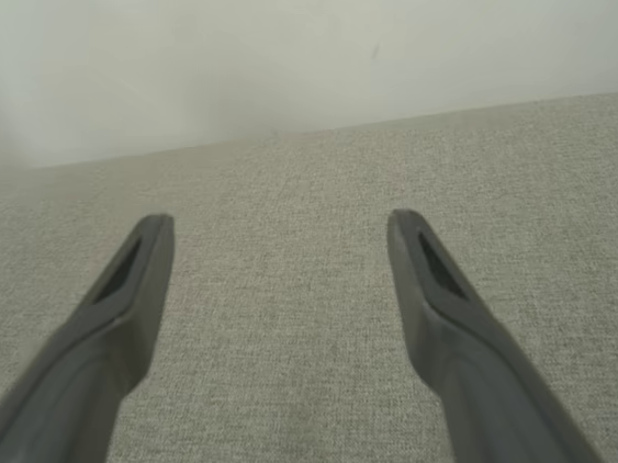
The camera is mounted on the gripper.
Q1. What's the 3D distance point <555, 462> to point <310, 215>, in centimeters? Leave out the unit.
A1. 20.9

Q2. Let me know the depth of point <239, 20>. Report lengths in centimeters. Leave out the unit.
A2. 46.4

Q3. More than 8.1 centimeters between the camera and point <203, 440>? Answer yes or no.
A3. Yes.

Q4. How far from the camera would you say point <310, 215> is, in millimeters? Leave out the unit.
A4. 270

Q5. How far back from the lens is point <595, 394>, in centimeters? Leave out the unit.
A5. 16.7

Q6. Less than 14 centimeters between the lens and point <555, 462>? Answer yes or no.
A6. Yes.

